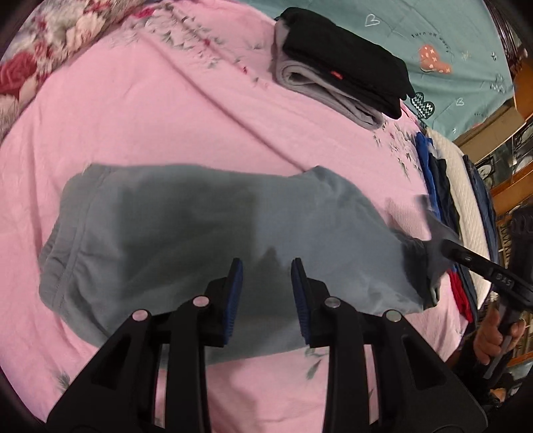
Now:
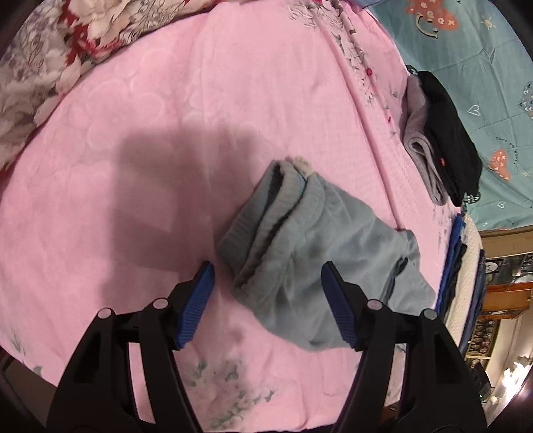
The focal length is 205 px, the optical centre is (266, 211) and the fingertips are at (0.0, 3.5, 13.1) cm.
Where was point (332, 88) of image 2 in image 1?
[152, 79]
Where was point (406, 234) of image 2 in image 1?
[312, 174]
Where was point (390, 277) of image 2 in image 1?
[317, 235]
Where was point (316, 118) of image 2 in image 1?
[128, 116]
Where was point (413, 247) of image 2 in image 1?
[338, 187]
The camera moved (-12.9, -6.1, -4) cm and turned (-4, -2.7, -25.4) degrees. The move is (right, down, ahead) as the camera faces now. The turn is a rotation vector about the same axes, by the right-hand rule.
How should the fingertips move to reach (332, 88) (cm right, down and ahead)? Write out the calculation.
Same point in image 1: (152, 79)
Lens distortion: too large to triangulate
Depth by eye ≈ 21.4 cm
Right of the camera ≈ 8.4 cm
Down from the camera ≈ -15.4 cm
Offset = (right, down, depth) - fingertips = (8.4, -15.4, 21.4) - (0.0, 3.5, 13.1) = (8.4, -18.9, 8.3) cm
Is that point where the fingertips would close? no
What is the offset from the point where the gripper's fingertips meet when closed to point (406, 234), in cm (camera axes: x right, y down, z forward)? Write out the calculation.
Same point in image 1: (312, 174)
Lens distortion: too large to triangulate
Depth by eye ≈ 24.9 cm
Right of the camera ≈ 20.6 cm
Down from the camera ≈ 3.4 cm
Offset = (right, down, depth) - fingertips = (20.6, 3.4, 24.9) - (0.0, 3.5, 13.1) = (20.6, -0.1, 11.8) cm
Is that point where the fingertips would close? no
